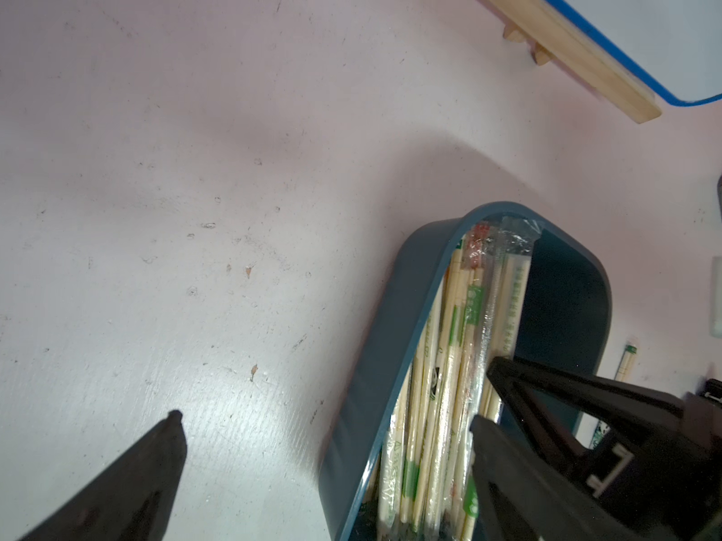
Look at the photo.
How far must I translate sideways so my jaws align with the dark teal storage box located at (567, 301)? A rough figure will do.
Around 19 cm to the right.
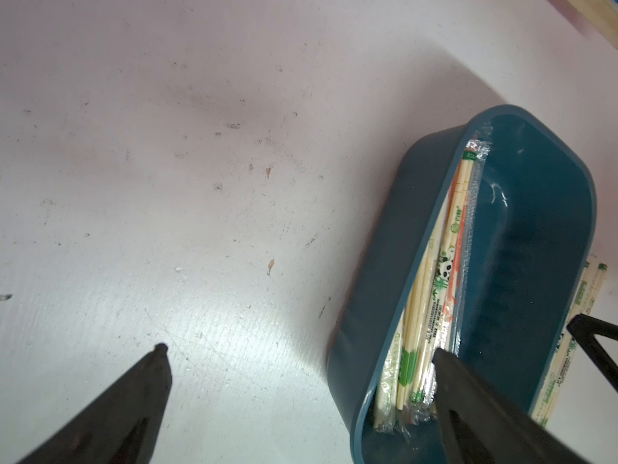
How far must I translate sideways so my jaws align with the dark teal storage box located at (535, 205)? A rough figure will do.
Around 21 cm to the right.
